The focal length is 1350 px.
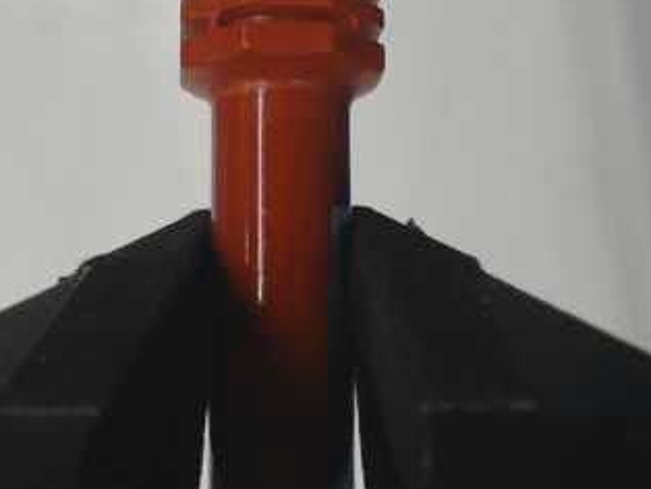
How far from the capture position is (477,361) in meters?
0.094

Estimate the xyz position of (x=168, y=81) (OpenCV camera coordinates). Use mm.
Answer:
(-33, -35, 287)

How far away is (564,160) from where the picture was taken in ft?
0.979

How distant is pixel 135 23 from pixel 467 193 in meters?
0.080

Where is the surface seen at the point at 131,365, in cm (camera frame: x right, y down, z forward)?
(-1.4, 0.8, 9.4)

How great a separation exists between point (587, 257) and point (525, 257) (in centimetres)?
1.4

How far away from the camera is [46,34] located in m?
0.284

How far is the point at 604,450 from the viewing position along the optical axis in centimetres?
7.8

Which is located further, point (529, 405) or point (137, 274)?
point (137, 274)

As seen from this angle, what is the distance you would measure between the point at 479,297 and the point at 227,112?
52mm

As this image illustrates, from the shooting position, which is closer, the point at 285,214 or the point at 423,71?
the point at 285,214

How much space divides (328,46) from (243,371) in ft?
0.122

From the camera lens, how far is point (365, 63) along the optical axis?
0.502 feet

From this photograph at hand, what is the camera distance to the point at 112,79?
0.285m

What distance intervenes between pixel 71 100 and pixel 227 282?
14.4 cm

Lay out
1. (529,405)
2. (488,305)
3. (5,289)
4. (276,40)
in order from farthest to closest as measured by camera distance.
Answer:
(5,289) > (276,40) > (488,305) > (529,405)

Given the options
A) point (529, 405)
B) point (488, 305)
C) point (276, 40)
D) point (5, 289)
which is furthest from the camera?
point (5, 289)

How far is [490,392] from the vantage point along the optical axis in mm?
86

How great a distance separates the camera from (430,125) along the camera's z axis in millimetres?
294

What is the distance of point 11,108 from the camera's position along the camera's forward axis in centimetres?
28.1

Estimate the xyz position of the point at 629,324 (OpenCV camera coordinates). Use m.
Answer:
(0.066, 0.017, 0.295)

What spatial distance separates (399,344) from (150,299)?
0.022m

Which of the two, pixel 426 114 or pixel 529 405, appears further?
pixel 426 114
